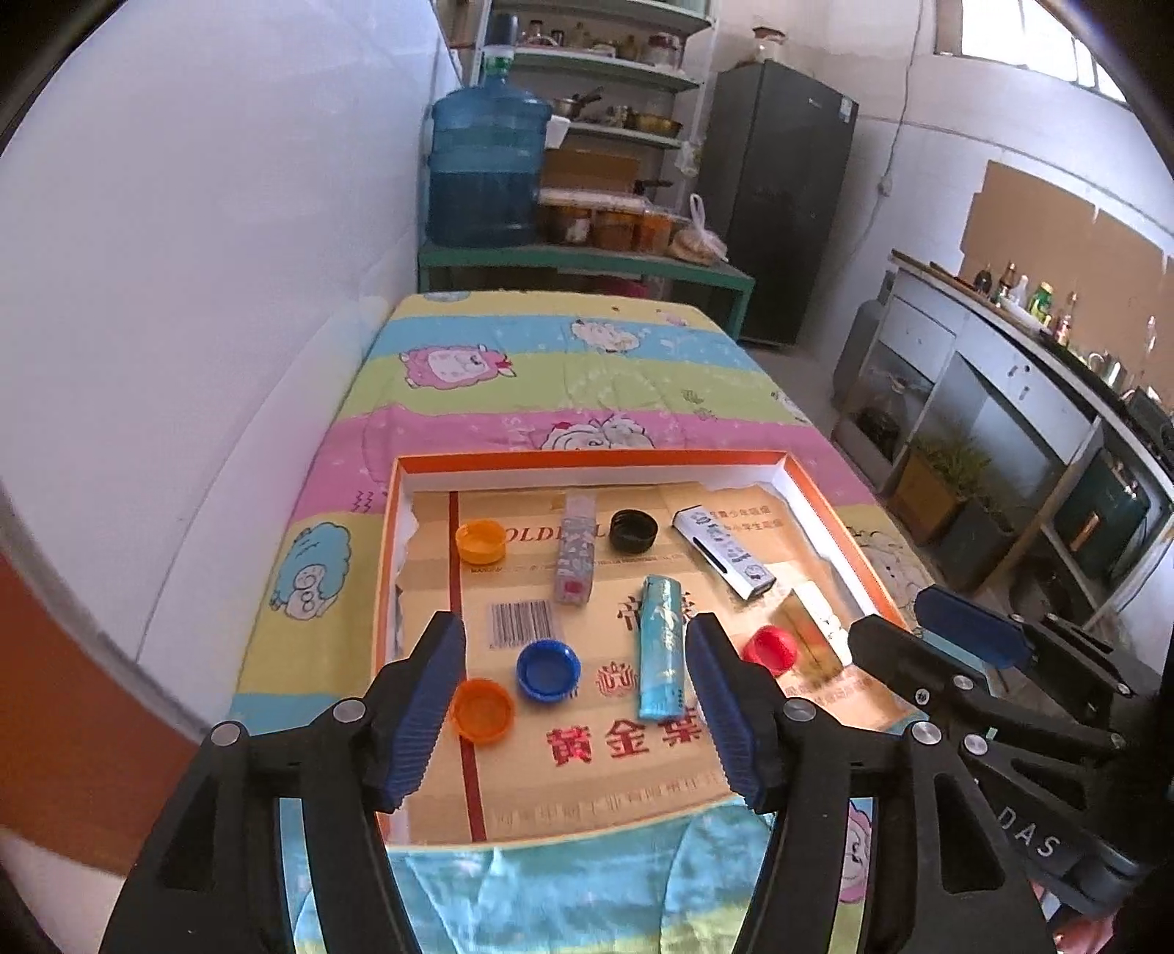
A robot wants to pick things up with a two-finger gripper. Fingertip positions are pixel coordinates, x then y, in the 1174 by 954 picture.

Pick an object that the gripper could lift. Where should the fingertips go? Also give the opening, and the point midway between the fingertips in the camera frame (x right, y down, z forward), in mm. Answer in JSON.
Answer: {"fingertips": [[495, 669], [598, 688]], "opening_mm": 52, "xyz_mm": [-16, 87, 212]}

